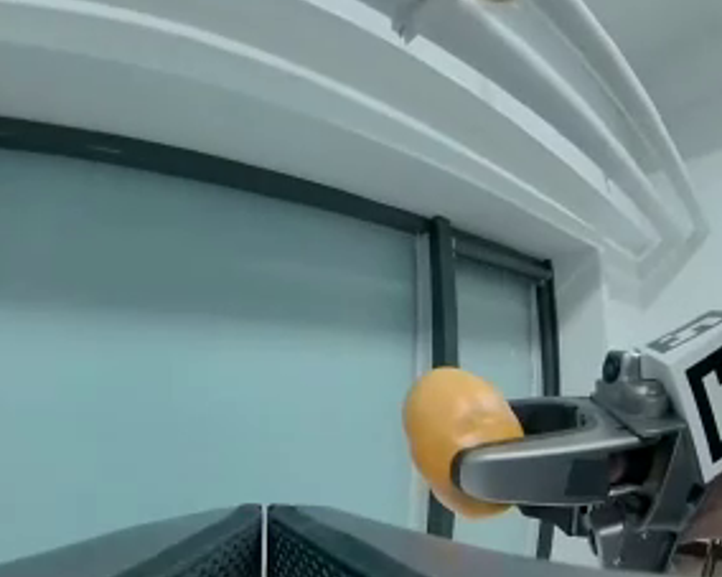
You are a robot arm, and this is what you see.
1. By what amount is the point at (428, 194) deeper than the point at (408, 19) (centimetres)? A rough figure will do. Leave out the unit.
52
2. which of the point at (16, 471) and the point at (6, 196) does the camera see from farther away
point at (6, 196)
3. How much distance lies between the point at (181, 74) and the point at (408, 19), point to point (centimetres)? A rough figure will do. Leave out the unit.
56
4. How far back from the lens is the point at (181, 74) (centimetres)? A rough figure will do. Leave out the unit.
71
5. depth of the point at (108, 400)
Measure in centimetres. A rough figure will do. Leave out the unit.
79
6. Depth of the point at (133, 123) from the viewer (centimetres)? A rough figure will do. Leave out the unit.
84
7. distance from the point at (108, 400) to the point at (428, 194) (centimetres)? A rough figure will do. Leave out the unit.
121
